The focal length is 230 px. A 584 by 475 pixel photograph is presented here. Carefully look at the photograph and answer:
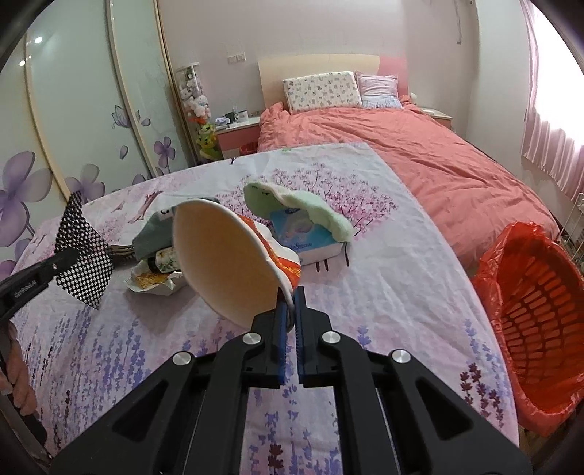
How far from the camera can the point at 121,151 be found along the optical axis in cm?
111.0

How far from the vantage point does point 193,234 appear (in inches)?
4.86

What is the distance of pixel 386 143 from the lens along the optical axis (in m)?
1.099

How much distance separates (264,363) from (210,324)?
126 mm

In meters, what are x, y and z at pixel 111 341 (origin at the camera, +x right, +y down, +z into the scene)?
(-0.188, 0.107, 0.160)

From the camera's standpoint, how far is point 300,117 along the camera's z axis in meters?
1.584

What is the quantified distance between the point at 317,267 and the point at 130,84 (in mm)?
1867

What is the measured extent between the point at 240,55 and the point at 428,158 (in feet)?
6.264

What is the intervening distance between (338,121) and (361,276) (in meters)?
1.563

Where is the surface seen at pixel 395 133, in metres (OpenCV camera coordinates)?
(0.663, -0.665, 1.213)

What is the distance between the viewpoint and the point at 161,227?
0.205 meters

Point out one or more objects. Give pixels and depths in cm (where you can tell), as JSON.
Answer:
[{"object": "red basket", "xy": [529, 322]}, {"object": "red paper cup", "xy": [226, 263], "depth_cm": 12.8}]

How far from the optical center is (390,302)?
16.8 cm

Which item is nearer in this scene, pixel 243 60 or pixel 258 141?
pixel 258 141

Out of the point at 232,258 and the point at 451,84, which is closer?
the point at 232,258

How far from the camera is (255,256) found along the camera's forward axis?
0.403ft

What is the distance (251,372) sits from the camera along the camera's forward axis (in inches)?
2.51

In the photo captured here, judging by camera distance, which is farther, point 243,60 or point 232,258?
point 243,60
